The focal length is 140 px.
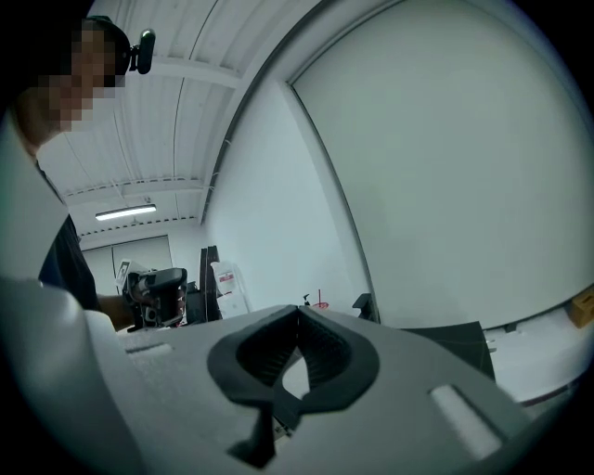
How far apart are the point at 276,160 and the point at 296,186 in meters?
0.291

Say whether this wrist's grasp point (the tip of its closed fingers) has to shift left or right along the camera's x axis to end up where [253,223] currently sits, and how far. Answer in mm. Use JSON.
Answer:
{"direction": "left", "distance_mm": 383}

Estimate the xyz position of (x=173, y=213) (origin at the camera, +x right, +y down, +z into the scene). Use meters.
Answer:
(-3.067, -0.532, 2.755)

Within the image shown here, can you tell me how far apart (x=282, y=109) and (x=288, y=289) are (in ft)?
4.216

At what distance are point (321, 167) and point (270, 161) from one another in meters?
0.428

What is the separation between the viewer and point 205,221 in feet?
10.415

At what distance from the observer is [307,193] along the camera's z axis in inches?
28.68

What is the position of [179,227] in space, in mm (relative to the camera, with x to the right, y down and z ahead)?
(-3223, -209, 3154)

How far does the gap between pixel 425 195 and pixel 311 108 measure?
894 mm

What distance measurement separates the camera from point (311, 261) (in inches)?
30.65

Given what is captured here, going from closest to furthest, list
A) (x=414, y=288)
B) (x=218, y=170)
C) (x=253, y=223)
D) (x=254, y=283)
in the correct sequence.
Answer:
(x=414, y=288), (x=253, y=223), (x=254, y=283), (x=218, y=170)

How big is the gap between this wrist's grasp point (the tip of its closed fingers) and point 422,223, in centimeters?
65.0

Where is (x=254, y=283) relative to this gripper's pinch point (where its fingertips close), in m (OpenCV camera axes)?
(-0.443, 0.455, 1.289)

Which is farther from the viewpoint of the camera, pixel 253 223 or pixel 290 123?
pixel 253 223

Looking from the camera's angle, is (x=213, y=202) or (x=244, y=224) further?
(x=213, y=202)

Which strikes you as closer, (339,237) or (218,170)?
(339,237)

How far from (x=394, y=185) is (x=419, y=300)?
21.31 inches

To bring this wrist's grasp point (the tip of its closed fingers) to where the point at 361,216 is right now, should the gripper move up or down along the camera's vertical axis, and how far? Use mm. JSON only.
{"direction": "up", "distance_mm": 148}

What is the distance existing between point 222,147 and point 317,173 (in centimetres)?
172.4

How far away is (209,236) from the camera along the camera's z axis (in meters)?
3.029

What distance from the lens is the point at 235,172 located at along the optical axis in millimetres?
1408

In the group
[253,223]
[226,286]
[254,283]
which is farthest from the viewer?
[226,286]

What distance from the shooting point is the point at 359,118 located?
0.571 metres

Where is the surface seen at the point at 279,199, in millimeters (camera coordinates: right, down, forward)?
(-117, -236, 906)

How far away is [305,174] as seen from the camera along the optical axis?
718 millimetres

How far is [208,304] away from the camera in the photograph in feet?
7.163

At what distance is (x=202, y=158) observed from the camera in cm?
169.2
